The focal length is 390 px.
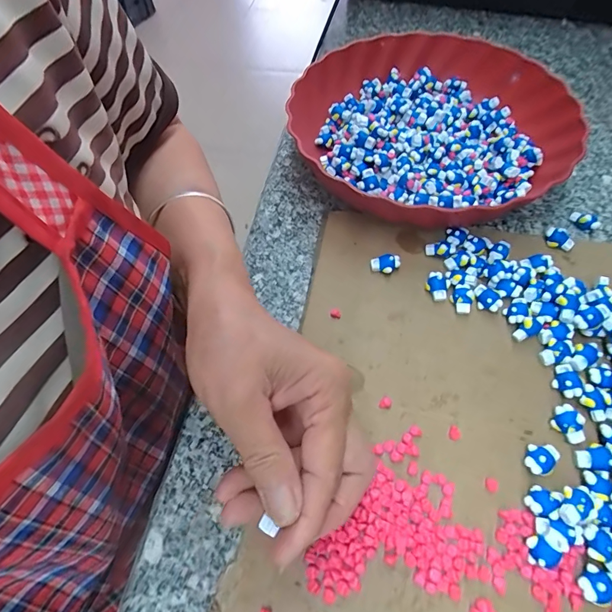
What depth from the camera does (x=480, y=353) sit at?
271mm

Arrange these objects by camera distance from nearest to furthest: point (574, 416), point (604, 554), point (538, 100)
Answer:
1. point (604, 554)
2. point (574, 416)
3. point (538, 100)

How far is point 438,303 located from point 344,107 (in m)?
0.228

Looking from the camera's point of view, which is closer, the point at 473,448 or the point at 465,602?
the point at 465,602

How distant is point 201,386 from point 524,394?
206 mm

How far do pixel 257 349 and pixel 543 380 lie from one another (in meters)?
0.198

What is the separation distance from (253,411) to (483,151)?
318 millimetres

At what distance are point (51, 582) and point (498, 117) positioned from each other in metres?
0.480

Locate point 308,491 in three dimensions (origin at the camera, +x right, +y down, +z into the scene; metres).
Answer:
(0.001, 0.083, 0.173)

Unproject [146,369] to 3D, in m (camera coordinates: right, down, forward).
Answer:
(-0.082, 0.033, 0.201)

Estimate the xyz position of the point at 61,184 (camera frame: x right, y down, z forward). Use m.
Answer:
(-0.098, -0.049, 0.157)

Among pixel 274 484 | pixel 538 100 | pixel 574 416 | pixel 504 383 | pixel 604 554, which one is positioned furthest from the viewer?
pixel 538 100

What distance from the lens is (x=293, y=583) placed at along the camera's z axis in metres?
0.207

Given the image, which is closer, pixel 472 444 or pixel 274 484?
pixel 274 484

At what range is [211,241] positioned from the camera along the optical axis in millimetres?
234

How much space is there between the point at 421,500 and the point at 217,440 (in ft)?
0.418

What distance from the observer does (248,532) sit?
0.221 metres

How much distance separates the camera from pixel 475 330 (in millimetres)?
281

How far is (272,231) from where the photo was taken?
1.103 feet

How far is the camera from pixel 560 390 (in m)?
0.248

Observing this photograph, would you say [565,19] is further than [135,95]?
Yes

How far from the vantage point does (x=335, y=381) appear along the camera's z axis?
18.0cm

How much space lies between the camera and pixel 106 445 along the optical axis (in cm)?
15.6
